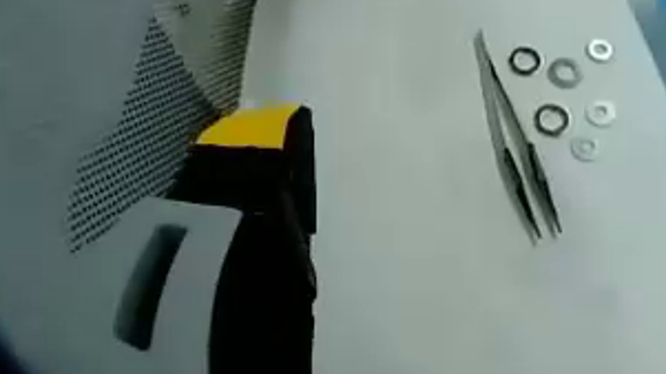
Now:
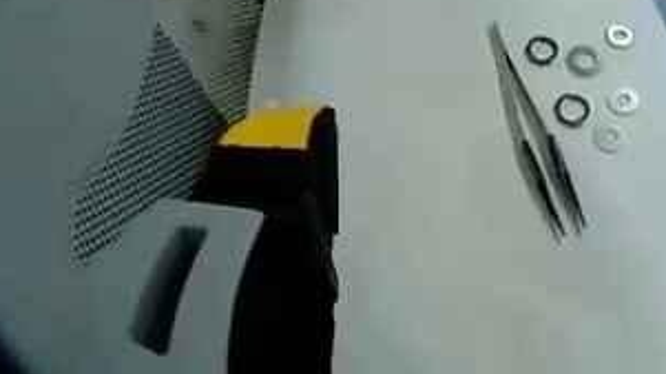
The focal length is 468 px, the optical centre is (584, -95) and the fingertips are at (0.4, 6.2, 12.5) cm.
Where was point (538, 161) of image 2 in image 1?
[518, 168]
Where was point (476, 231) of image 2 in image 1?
[456, 232]
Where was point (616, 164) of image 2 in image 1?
[591, 173]
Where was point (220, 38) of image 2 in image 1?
[212, 33]
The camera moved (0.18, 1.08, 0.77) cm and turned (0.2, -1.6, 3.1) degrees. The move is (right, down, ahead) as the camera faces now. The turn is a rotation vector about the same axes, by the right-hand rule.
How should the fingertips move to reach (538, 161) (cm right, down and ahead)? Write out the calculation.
Same point in image 1: (518, 168)
Lens distortion: too large to triangulate
Estimated depth ≈ 19.1 cm
Right of the camera ≈ -2.1 cm
Down from the camera ≈ 11.7 cm
From the fingertips = (right, down, depth) − fingertips = (-2.1, 11.7, 19.1) − (0.4, 6.2, 12.5) = (-2.5, 5.5, 6.6) cm
Between the fingers? no
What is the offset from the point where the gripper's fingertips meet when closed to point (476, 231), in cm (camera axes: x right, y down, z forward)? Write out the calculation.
Same point in image 1: (456, 232)
Lens distortion: too large to triangulate
Estimated depth ≈ 16.0 cm
Right of the camera ≈ -4.6 cm
Down from the camera ≈ 13.8 cm
From the fingertips = (right, down, depth) − fingertips = (-4.6, 13.8, 16.0) − (0.4, 6.2, 12.5) = (-5.0, 7.6, 3.5) cm
Between the fingers? no
